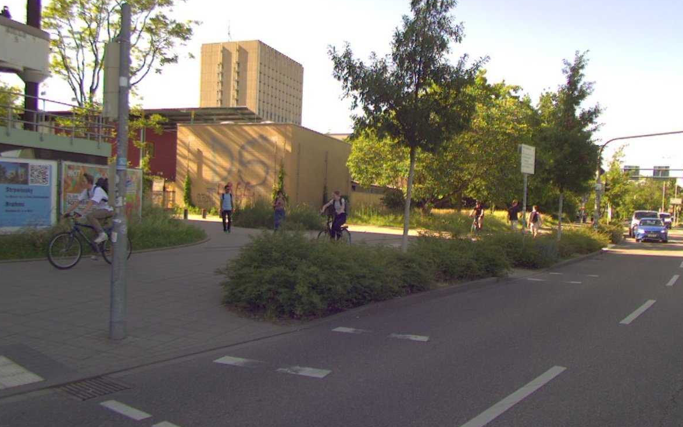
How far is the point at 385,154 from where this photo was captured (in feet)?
98.4

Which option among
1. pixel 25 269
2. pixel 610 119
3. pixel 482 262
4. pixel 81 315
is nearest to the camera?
pixel 81 315

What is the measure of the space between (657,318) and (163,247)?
1045 centimetres

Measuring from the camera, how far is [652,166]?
70160 mm

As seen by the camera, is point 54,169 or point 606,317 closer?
point 606,317

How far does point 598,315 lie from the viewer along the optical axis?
8.53 m

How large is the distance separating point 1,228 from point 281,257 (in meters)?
8.52

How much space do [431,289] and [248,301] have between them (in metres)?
3.54

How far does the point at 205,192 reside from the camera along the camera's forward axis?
37359mm

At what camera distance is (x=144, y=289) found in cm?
894

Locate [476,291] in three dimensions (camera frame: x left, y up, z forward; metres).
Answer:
(-2.52, -1.40, 10.73)

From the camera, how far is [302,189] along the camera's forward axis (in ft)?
121

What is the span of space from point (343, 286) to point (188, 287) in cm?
291

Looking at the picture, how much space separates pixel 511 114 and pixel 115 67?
2736 centimetres

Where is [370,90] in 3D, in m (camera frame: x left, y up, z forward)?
(-0.48, 1.95, 9.47)

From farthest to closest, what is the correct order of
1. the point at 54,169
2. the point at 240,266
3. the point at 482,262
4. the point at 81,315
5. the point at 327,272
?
the point at 54,169
the point at 482,262
the point at 240,266
the point at 327,272
the point at 81,315

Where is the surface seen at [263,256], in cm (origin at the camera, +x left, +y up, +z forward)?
(116, -61, 853)

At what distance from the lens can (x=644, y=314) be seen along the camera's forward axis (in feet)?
28.4

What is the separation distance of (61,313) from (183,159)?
31976 mm

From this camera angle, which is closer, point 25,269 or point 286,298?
point 286,298

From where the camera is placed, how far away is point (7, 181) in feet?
43.8

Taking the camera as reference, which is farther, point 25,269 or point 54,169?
point 54,169

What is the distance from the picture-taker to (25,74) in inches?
854
